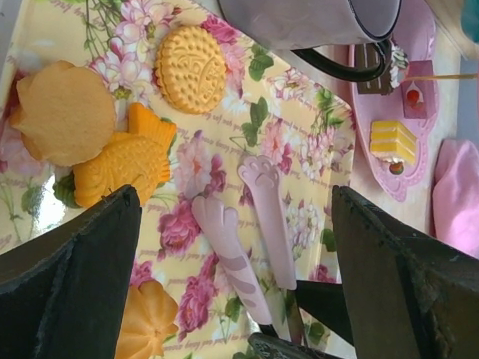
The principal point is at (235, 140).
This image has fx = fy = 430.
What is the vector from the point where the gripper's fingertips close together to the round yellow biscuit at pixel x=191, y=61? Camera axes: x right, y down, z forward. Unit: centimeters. [-2.4, -6.2, 8.4]
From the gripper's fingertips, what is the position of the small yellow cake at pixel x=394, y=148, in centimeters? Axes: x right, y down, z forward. [15.5, -1.2, 27.0]
